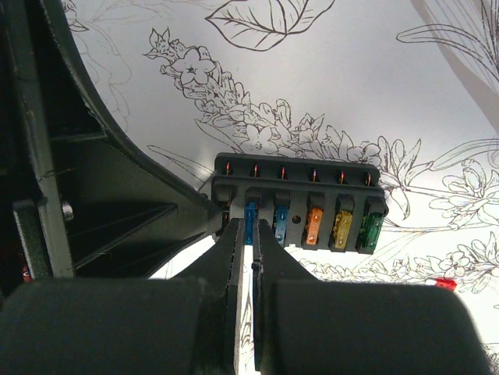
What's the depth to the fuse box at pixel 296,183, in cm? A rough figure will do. around 16 centimetres
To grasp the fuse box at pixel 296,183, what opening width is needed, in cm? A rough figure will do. around 5 centimetres
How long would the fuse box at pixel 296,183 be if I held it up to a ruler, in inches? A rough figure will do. around 4 inches
